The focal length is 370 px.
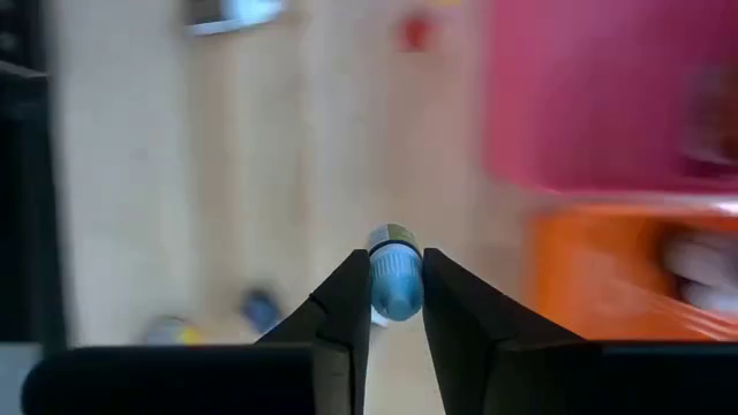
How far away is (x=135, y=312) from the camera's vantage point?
0.222 m

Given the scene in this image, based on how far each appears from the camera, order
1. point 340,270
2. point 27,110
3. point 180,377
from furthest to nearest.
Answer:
point 27,110
point 340,270
point 180,377

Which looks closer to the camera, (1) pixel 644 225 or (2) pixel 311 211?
(2) pixel 311 211

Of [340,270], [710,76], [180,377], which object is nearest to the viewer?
[180,377]

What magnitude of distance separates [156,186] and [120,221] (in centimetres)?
2.9

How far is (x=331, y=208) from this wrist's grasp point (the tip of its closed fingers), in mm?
128

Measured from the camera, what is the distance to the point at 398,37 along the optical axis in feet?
0.751

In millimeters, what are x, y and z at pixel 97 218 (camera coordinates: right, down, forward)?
(-156, 8, 215)

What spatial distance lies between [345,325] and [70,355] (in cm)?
3.8

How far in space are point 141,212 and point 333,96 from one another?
0.433ft

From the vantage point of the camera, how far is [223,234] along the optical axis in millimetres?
225

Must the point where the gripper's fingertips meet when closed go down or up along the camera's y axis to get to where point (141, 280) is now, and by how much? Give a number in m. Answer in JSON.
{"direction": "down", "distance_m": 0.026}

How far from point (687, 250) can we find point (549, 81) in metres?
0.136

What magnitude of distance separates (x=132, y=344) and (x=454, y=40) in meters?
0.269

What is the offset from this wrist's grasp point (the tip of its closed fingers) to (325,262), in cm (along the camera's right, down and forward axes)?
(-3.7, 1.7, 12.4)

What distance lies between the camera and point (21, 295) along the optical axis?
213 mm

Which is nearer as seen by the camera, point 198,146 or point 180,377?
point 180,377

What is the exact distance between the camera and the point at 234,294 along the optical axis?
0.748ft

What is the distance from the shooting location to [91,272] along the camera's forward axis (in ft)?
0.712

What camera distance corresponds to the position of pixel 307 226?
0.231m

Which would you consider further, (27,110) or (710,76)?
(710,76)

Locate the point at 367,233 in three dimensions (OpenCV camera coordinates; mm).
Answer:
(0, 18, 236)

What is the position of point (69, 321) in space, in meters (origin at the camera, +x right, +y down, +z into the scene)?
(-0.174, 0.068, 0.217)

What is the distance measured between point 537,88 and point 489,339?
224 millimetres

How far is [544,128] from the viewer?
0.801ft

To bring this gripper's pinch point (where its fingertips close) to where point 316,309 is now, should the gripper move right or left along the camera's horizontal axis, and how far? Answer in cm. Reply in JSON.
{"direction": "left", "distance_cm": 2.0}

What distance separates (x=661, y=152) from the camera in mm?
255
